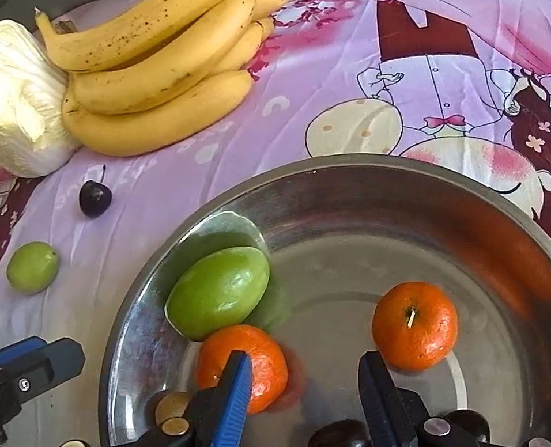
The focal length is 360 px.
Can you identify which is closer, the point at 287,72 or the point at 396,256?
the point at 396,256

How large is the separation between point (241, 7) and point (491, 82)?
0.192 m

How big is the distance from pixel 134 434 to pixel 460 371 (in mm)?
165

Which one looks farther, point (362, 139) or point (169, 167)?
point (169, 167)

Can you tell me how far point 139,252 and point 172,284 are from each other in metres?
0.056

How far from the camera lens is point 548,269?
0.118 m

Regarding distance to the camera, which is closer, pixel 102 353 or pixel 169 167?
pixel 102 353

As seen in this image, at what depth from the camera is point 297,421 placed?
0.148 m

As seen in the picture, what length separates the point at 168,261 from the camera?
0.179 metres

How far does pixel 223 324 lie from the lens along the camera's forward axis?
0.160 meters

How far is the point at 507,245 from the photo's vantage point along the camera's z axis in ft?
0.443

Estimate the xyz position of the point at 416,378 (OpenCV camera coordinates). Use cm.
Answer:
(6.5, 7.0, 14.2)

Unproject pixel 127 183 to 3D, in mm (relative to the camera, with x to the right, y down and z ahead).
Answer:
(-117, -34, 264)

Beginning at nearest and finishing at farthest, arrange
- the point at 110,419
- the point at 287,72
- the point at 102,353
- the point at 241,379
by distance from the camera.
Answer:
the point at 241,379
the point at 110,419
the point at 102,353
the point at 287,72

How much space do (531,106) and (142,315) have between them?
0.908 feet

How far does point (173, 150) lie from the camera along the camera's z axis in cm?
26.7

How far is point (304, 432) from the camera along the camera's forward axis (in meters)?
0.145

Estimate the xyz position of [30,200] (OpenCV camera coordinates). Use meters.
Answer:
(-0.259, -0.033, 0.310)

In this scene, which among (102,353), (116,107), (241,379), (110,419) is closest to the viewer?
(241,379)

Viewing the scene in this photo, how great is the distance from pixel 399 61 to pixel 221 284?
213 mm

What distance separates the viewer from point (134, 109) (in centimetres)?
24.9

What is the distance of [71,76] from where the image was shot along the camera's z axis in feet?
0.864

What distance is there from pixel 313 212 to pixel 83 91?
0.214m
